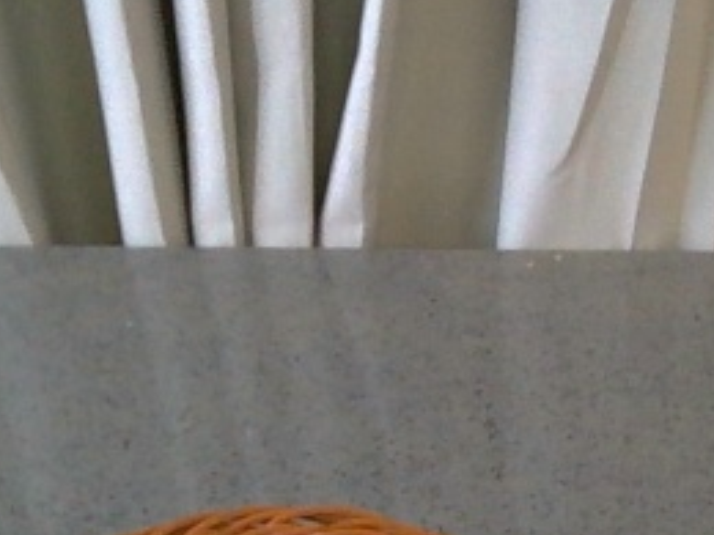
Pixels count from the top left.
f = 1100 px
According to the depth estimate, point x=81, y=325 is fifty-seven centimetres from the camera.
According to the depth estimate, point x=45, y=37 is sixty-two centimetres from the camera.
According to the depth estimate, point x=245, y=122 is sixty centimetres from the camera.
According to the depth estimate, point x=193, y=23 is fifty-six centimetres from the camera.
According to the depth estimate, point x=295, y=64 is fifty-seven centimetres from the camera.
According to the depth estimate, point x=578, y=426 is forty-eight centimetres from the camera.
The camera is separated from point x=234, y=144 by sixty-one centimetres.
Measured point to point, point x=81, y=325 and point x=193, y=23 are sixteen centimetres apart.
